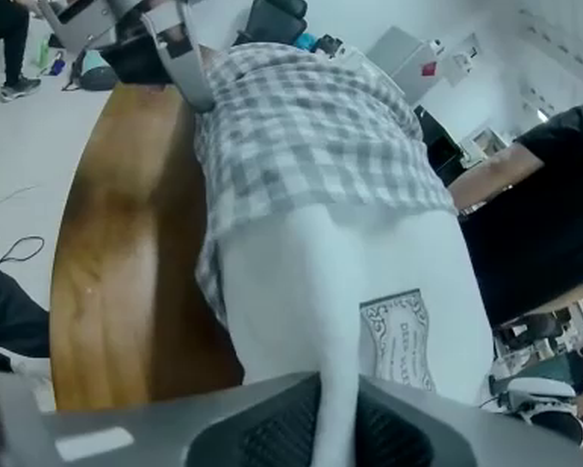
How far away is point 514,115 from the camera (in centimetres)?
254.4

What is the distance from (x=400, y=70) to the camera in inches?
64.57

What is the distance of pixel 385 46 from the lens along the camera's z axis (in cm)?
172.5

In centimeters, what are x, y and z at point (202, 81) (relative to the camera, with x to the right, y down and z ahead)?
(-7.8, -12.4, 17.7)

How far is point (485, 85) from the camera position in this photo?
210.5 cm

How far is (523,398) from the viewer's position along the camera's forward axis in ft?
2.068

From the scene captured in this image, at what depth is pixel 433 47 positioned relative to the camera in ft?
4.810

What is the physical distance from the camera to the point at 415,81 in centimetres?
172.5

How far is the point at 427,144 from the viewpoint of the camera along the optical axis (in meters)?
1.401

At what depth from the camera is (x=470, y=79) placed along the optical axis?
2.046 metres

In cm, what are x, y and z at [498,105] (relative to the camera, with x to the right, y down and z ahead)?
(291.0, -203.9, 236.9)
